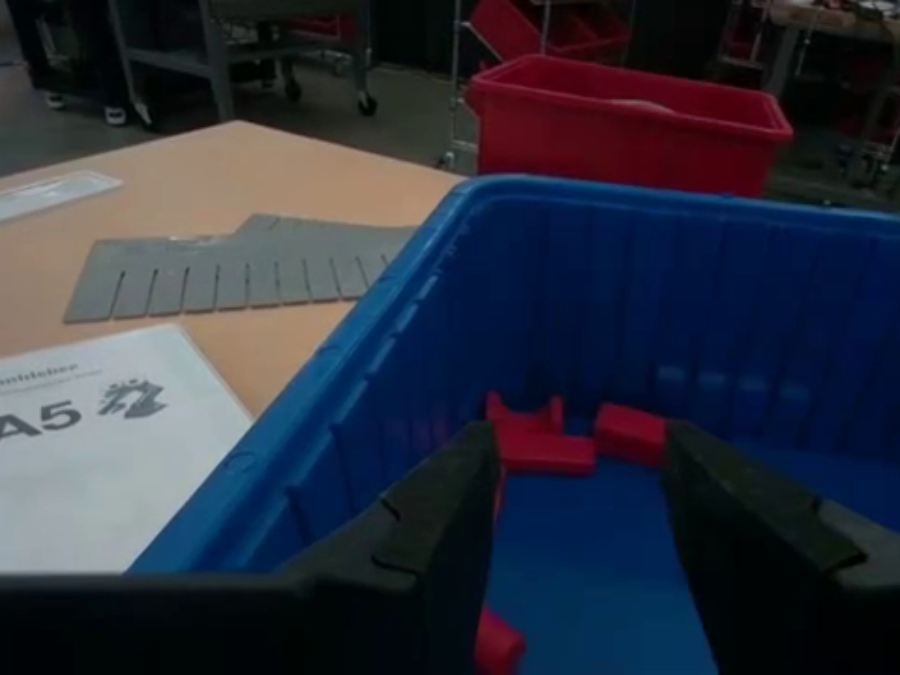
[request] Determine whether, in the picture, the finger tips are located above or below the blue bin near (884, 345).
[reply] Below
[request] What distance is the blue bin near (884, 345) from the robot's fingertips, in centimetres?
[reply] Approx. 34.5 centimetres
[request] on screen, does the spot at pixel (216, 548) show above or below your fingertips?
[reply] Below
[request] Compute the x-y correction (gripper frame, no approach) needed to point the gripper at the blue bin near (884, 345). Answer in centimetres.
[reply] 21.4 centimetres to the right; 7.6 centimetres down
